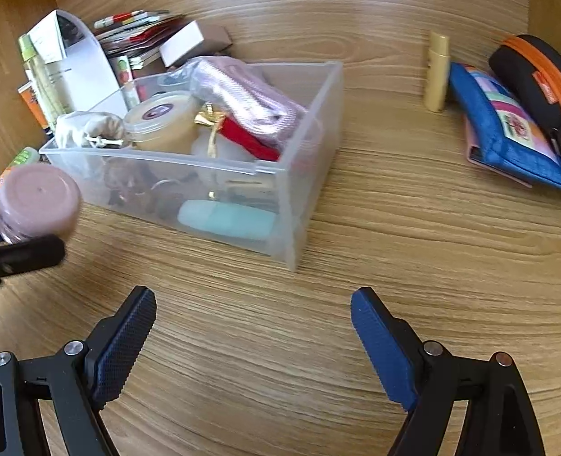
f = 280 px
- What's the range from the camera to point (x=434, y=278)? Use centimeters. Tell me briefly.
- Looking through the camera, point (x=434, y=278) is about 15.7 cm away.
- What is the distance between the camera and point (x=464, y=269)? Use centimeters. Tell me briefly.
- The distance from the camera to point (x=464, y=269) is 15.7 cm.
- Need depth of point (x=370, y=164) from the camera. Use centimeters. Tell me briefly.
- From where the picture was taken, point (x=370, y=164) is about 23.6 cm away.
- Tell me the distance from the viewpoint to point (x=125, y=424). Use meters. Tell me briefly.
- Along the camera's viewing axis, point (x=125, y=424) is 0.109 m out.
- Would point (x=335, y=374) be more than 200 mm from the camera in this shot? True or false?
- false
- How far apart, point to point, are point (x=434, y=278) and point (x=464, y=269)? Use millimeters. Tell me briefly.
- Measured in 3D, the distance from point (x=434, y=278) to point (x=464, y=269) is 26 mm.
